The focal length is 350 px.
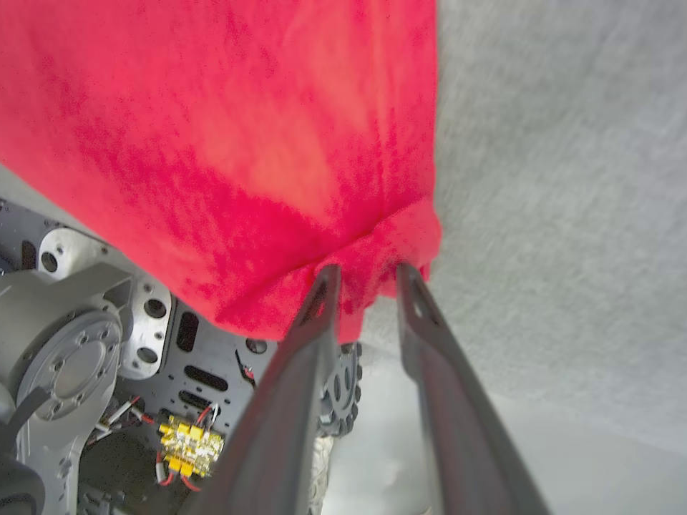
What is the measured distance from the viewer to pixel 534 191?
10.4 cm

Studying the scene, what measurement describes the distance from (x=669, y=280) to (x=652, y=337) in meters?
0.024

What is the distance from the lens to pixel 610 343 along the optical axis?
121mm

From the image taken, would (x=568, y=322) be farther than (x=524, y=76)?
Yes

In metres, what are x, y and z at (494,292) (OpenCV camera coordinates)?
(0.054, 0.012, 0.122)

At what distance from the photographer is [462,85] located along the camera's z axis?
95 mm

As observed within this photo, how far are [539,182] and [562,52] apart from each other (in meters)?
0.035

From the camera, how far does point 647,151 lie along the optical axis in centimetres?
9.2

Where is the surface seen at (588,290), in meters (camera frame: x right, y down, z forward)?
(0.082, 0.011, 0.112)

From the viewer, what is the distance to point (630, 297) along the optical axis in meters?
0.111

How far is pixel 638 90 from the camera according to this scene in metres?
0.086

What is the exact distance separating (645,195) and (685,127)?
0.020 meters

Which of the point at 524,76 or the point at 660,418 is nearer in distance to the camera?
the point at 524,76

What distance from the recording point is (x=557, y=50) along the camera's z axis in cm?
8.6

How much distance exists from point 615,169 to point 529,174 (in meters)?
0.024

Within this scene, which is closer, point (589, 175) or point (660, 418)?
point (589, 175)

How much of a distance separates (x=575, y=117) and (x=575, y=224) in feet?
0.107

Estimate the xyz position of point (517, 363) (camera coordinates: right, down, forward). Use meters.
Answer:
(0.067, 0.041, 0.132)

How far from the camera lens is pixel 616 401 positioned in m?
0.131

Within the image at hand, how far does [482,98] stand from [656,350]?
111 millimetres

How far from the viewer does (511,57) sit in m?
0.089
